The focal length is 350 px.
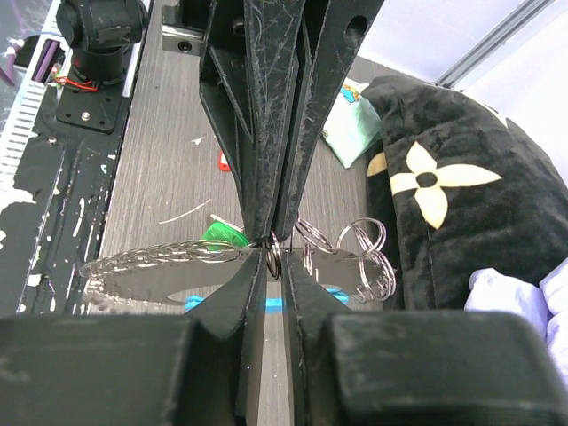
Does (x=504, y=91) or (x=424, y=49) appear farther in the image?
(x=424, y=49)

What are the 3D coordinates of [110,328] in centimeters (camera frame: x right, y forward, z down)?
(-1.7, 3.4, 1.1)

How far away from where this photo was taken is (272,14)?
10.3 cm

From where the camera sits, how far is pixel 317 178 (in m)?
0.59

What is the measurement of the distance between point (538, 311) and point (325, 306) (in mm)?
344

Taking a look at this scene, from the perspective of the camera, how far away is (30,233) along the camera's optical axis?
38.9 centimetres

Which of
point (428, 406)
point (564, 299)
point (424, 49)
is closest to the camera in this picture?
point (428, 406)

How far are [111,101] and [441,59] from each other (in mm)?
770

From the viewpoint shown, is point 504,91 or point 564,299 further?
point 504,91

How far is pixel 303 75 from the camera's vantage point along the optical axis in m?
0.11

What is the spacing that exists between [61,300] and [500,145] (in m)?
0.58

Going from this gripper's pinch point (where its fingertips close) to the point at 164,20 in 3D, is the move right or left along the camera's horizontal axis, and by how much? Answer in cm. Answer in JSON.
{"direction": "left", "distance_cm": 4.6}

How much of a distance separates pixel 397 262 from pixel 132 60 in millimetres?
502

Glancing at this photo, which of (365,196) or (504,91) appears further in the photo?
(504,91)

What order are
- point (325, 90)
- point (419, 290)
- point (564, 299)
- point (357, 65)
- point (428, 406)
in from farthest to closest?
point (357, 65)
point (419, 290)
point (564, 299)
point (325, 90)
point (428, 406)

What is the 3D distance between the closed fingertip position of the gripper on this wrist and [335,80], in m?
0.07

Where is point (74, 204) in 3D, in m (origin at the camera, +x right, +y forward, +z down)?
(-0.249, 0.420, -0.015)

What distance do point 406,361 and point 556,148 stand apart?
0.81m

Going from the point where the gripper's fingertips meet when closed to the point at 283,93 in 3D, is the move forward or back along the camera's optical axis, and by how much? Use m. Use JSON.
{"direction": "back", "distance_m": 0.034}

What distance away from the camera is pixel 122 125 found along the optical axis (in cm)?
48.6

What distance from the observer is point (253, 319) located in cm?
8.6

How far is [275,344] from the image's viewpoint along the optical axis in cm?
45.5

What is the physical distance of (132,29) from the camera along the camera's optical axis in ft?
1.34

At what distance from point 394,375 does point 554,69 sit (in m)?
0.88

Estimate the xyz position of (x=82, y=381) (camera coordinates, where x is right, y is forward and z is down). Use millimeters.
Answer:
(-18, 31, 15)

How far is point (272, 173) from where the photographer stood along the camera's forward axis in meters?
0.12

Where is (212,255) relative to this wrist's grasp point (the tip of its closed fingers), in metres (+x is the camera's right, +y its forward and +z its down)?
(-0.029, 0.015, 0.000)
